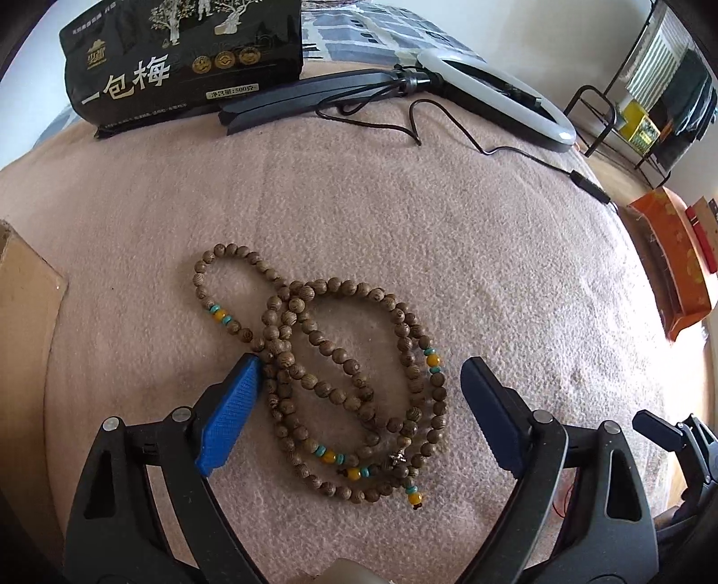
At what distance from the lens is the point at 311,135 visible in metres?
0.179

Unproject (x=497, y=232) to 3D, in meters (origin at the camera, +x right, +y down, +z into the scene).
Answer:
(0.091, -0.034, 0.166)

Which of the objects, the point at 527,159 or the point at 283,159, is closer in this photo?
the point at 283,159

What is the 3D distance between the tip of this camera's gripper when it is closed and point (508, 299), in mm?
91

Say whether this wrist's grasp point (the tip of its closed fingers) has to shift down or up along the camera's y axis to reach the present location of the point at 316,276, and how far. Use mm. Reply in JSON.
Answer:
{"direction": "up", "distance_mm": 38}

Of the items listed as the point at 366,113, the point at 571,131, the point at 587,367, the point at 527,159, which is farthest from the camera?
the point at 571,131

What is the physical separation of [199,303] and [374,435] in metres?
0.099

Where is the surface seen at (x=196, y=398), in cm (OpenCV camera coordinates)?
(-7.1, 5.0, 9.8)

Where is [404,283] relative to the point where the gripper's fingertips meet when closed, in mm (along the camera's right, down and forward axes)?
(23, -35, 7)

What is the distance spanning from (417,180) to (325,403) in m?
0.145

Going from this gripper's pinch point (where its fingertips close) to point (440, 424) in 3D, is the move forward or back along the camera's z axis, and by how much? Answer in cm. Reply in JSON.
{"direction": "back", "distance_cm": 2.6}

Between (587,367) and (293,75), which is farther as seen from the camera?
(293,75)

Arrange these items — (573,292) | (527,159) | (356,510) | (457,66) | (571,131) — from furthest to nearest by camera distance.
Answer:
1. (457,66)
2. (571,131)
3. (527,159)
4. (573,292)
5. (356,510)

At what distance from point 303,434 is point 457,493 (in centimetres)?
7.7

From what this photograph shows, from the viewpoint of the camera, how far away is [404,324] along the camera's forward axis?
0.120 m

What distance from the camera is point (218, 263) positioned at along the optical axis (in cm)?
12.6

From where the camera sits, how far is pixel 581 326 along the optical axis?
0.145 metres

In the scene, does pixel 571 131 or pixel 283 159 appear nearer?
pixel 283 159

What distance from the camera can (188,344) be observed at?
10.7 cm

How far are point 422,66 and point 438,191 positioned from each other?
23.1cm

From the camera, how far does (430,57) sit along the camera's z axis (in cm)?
25.6

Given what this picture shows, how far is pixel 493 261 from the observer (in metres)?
0.154

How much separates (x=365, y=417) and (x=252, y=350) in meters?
0.055

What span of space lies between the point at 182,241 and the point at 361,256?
0.099 metres

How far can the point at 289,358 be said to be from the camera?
10.2 centimetres

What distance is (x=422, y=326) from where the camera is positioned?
0.126m

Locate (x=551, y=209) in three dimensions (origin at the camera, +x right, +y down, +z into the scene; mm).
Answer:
(167, -64, 194)
